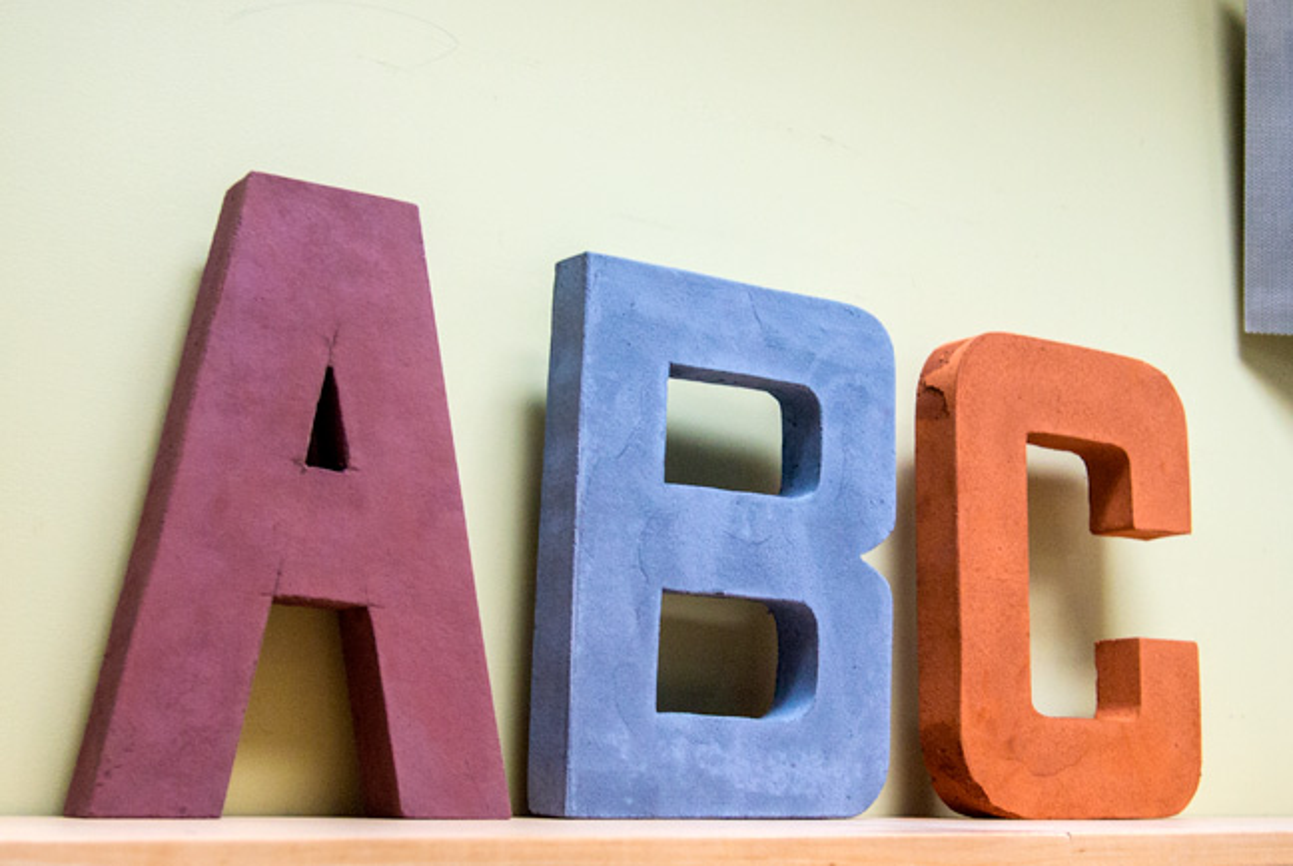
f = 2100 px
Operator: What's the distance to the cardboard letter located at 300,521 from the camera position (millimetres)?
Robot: The depth is 683 millimetres.
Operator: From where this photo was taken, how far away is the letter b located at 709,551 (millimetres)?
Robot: Looks like 755 millimetres.
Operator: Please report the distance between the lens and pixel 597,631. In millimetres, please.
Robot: Maybe 726 millimetres.
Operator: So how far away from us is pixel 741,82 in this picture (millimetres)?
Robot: Estimated at 857 millimetres.
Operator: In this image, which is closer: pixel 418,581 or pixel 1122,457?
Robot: Should be pixel 418,581.
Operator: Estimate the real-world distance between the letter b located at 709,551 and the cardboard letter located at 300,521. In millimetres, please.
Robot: 154 millimetres
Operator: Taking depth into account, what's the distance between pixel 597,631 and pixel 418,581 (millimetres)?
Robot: Best guess: 67 millimetres.
